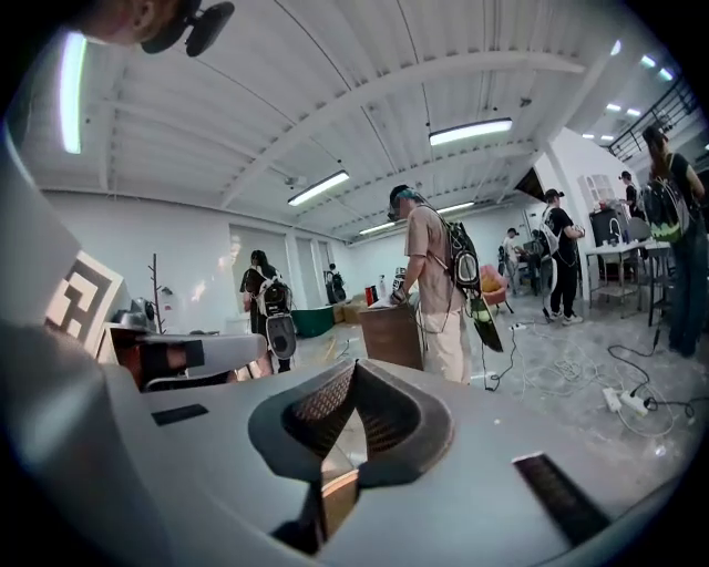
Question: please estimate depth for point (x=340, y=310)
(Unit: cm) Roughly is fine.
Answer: Point (x=340, y=310) sits about 414 centimetres away.

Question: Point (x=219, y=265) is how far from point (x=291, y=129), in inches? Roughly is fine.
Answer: About 91 inches, straight-line.

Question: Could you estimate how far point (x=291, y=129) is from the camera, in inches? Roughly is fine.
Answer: Looks like 56 inches.

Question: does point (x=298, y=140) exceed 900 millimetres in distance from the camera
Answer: yes

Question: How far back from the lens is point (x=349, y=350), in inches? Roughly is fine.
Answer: The camera is 91 inches from point (x=349, y=350).

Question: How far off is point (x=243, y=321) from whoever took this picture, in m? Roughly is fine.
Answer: 2.07 metres from the camera.

